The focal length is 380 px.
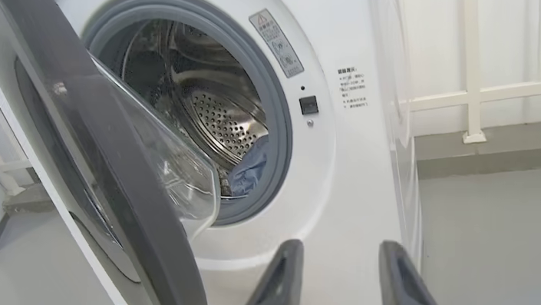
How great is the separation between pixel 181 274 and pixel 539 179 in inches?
43.41

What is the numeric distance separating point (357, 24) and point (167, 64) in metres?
0.528

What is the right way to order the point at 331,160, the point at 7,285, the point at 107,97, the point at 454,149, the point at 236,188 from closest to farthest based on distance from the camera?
the point at 107,97, the point at 331,160, the point at 236,188, the point at 454,149, the point at 7,285

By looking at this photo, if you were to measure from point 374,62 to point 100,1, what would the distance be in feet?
1.150

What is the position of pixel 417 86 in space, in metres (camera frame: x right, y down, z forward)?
(0.453, -0.205, 1.133)

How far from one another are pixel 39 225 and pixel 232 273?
4.987ft

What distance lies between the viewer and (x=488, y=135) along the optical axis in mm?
1167

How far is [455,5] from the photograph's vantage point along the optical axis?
1.032 metres

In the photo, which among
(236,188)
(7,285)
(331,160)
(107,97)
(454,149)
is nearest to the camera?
(107,97)

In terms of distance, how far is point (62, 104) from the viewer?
24.5 cm

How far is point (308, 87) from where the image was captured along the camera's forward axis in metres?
0.464

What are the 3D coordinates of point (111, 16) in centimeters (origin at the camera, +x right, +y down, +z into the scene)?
(-19.5, -16.9, 52.2)

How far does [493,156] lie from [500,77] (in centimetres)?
24.2

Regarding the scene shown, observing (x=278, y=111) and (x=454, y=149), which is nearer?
(x=278, y=111)

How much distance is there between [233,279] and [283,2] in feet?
1.371

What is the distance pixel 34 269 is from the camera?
136.7cm

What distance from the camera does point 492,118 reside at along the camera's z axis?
1.182m

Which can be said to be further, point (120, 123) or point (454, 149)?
point (454, 149)

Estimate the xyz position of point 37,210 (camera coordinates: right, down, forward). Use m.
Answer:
(-1.063, 0.270, 1.881)

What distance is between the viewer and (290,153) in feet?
1.680

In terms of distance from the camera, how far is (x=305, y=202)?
52.7 cm

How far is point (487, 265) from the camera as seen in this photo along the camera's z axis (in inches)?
28.82

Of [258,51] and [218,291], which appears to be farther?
[218,291]
